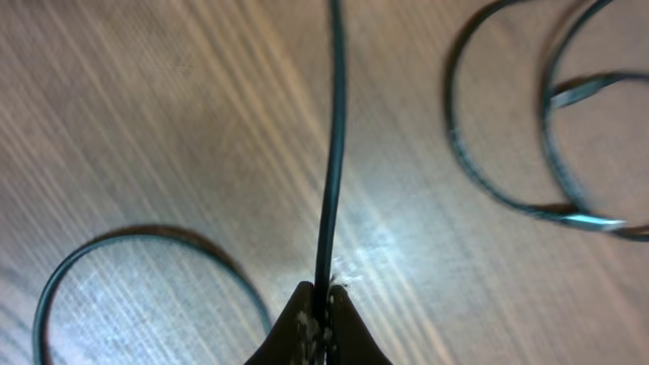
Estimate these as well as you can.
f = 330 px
what is distance of pixel (72, 155) to the camera
Measure in mm. Just the number.
=> 157
Depth to pixel (19, 330), please. Measure in mm. Just the number.
=> 159
How far does the camera sit from pixel (291, 175)? Measure in mm. Just the number.
=> 172
Estimate the camera's range to pixel (19, 279). Measure in mm. Just the number.
=> 157
Depth reading at pixel (199, 244)? Measure in mm. Just the number.
=> 168
What's the depth of pixel (97, 309) in this frame? Measure in mm. Just the number.
=> 163
Compute the depth of pixel (461, 104) in camera coordinates. Measure in mm. Just the number.
=> 183
